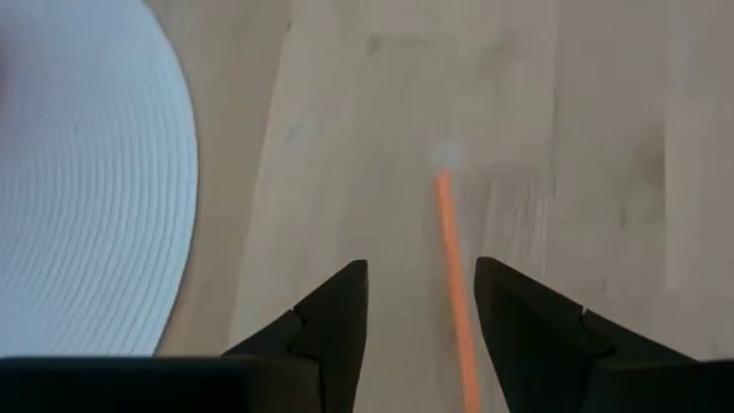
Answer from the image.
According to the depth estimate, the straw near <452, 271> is 174 millimetres from the camera.
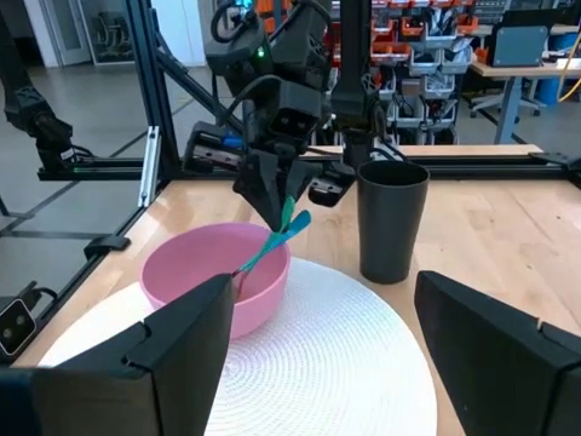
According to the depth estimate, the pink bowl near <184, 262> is 433 millimetres from the camera.
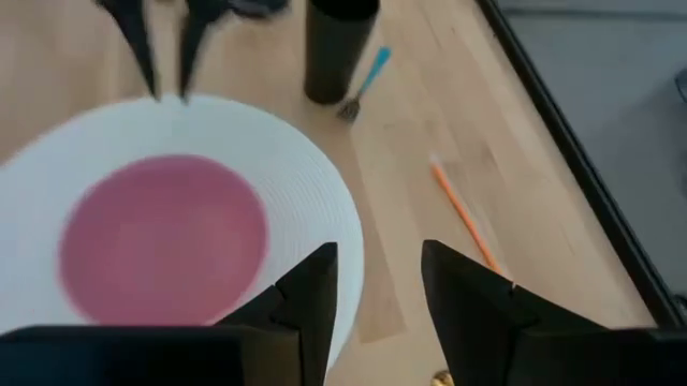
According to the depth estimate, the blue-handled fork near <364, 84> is 469 millimetres from the camera.
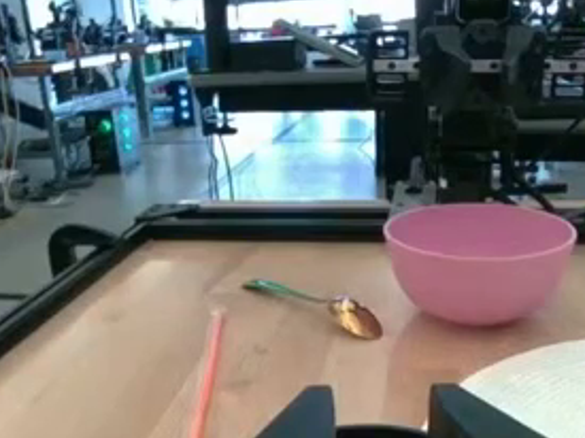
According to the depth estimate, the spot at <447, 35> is 557 millimetres from the camera.
